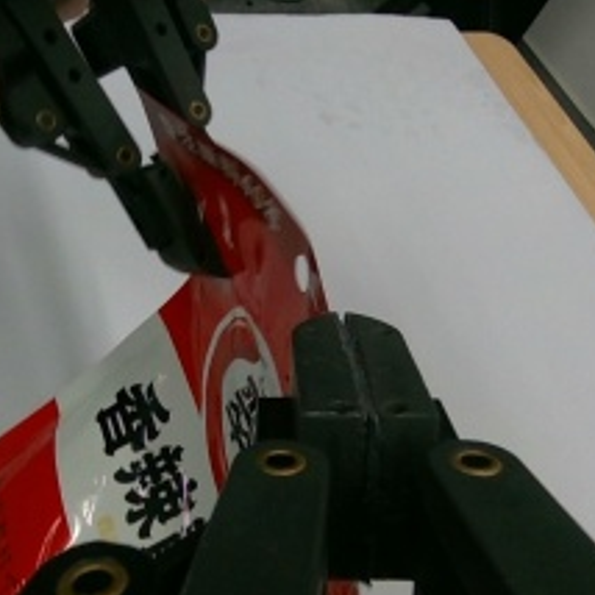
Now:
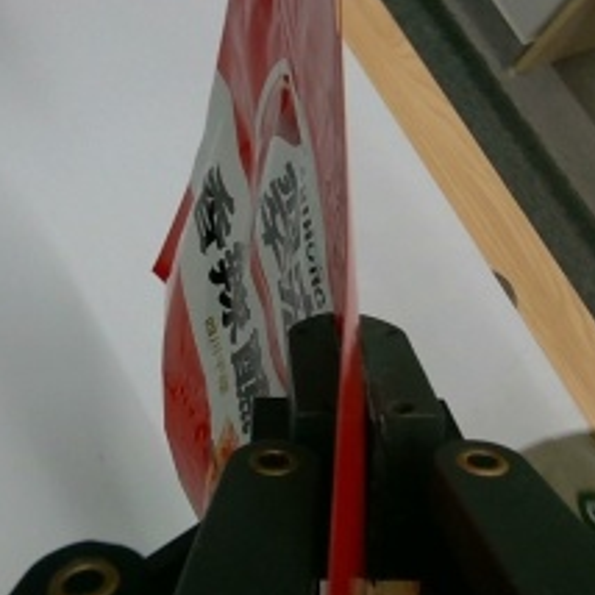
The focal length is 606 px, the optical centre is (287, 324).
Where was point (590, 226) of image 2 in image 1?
out of view
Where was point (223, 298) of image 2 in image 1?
moved
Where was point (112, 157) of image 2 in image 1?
hidden
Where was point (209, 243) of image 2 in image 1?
moved
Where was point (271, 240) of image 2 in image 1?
moved
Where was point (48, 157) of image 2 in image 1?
hidden
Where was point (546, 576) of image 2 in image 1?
on the gripper
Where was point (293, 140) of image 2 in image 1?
moved
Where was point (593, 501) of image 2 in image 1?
out of view
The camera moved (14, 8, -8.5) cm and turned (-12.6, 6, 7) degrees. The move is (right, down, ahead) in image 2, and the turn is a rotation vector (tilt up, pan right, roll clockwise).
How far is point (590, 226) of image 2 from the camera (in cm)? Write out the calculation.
In image 1: out of view, so can't triangulate
Depth: about 141.1 cm
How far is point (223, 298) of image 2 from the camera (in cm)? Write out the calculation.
In image 1: it moved, so can't triangulate
Depth: about 18.2 cm
